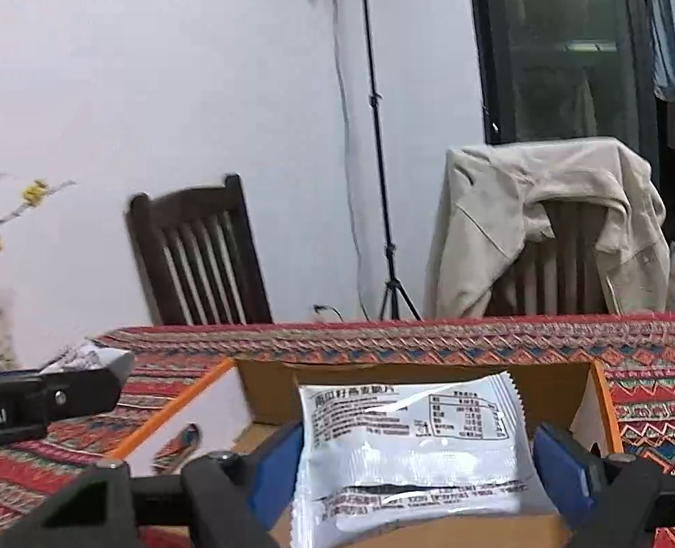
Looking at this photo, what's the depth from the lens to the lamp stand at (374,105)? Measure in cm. I'd say 177.5 cm.
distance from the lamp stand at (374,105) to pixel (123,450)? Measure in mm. Around 1644 mm.
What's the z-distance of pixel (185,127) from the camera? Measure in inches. Somewhere near 44.0 in.
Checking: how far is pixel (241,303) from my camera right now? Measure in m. Roughly 1.248 m from the viewpoint.
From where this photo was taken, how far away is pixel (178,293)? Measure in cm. 101.6 cm, roughly.
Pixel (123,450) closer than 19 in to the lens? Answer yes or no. yes
